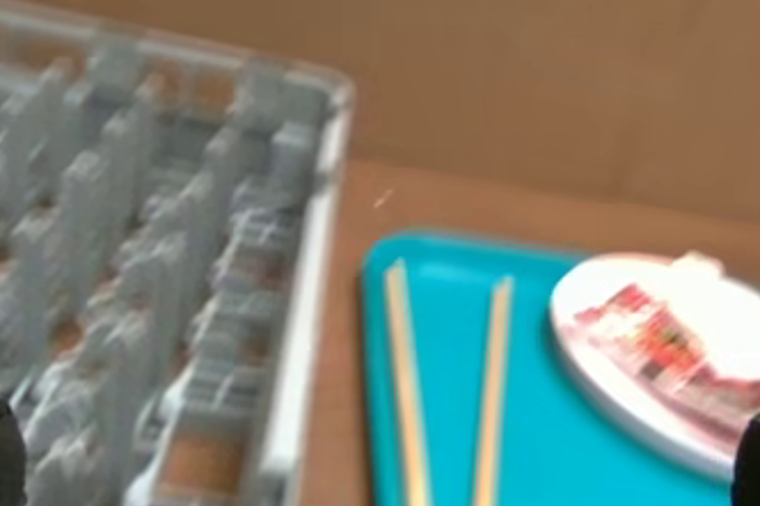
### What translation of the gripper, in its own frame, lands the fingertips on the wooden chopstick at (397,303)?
9 millimetres to the right, 188 millimetres down and 292 millimetres forward

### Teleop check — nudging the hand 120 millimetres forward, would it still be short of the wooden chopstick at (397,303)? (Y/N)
Y

